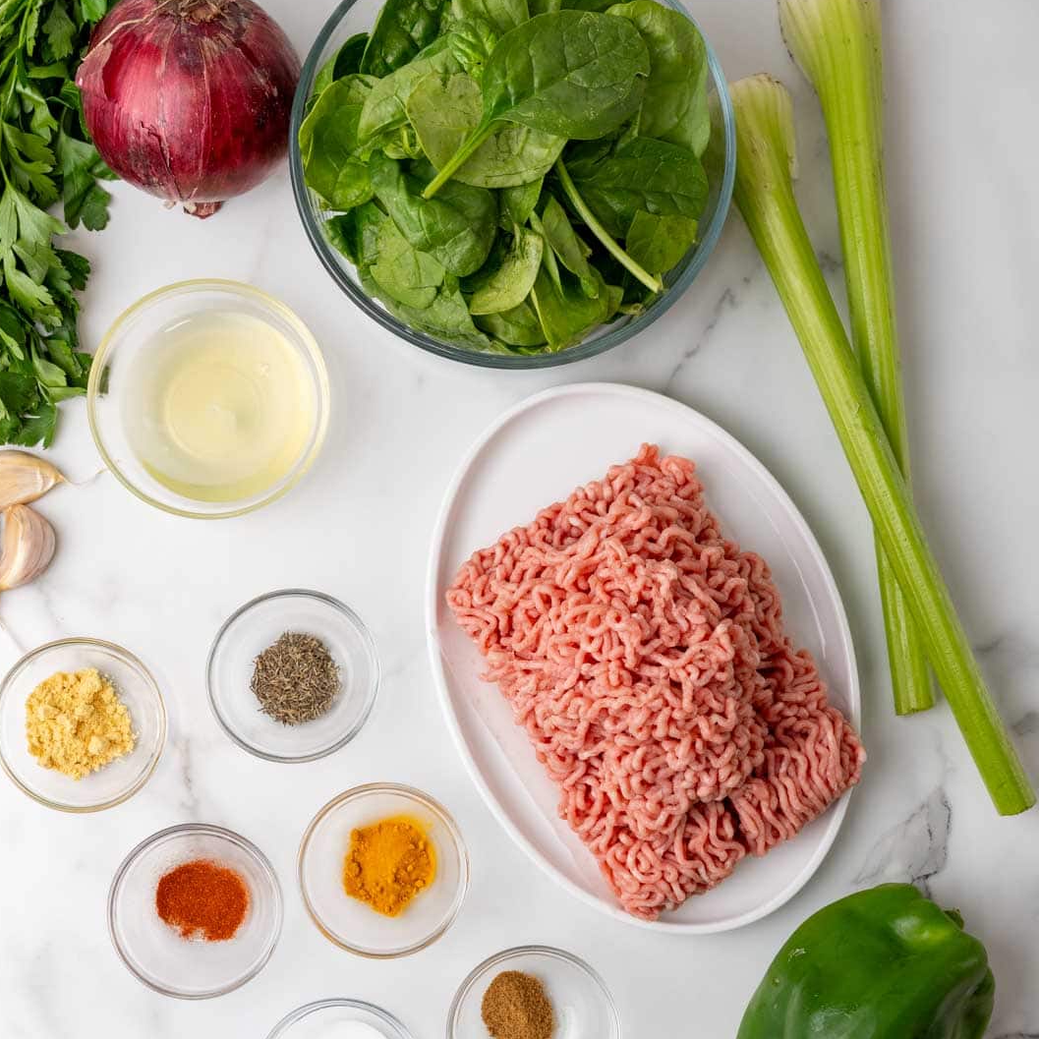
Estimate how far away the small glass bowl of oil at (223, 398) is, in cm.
92.9
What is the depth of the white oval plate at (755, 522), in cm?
92.8
